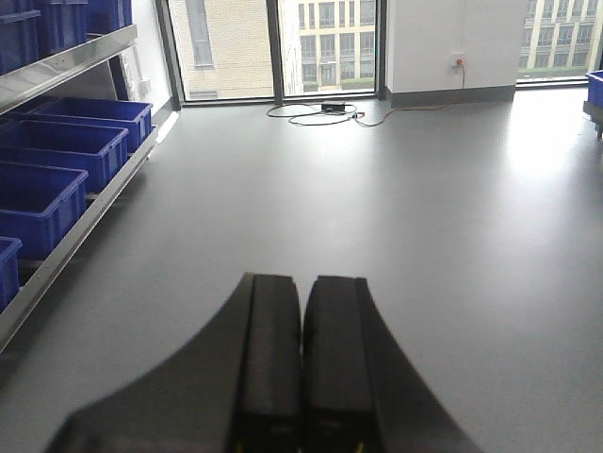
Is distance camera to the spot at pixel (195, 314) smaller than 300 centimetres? yes
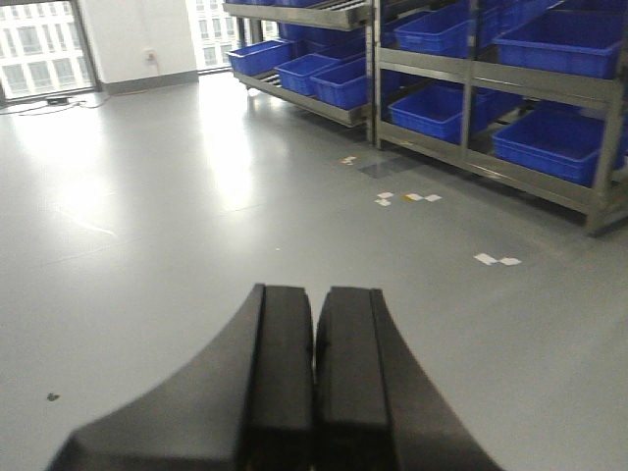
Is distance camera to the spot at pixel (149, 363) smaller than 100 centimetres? no
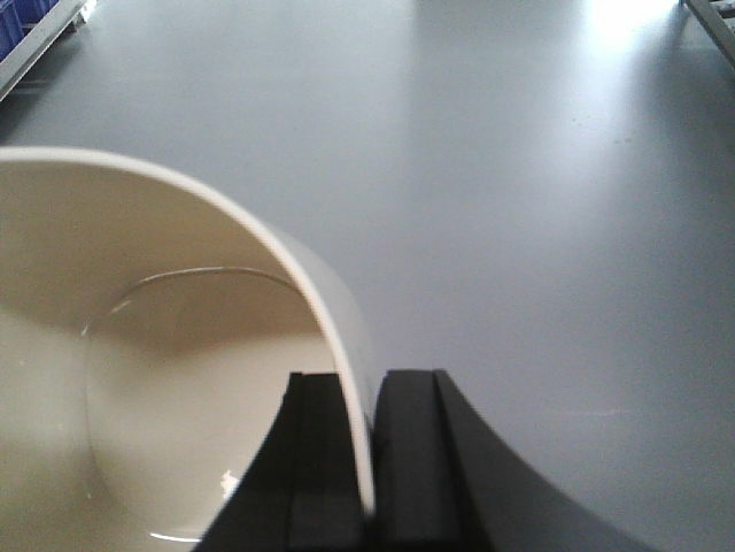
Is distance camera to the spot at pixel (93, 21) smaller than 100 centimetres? no
